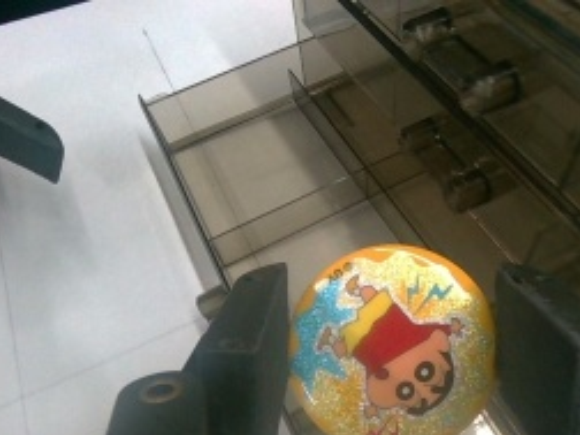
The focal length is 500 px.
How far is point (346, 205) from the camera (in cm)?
20.8
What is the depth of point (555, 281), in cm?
8.6
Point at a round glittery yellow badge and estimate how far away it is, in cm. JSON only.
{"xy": [392, 339], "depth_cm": 8.6}
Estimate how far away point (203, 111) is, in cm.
24.5
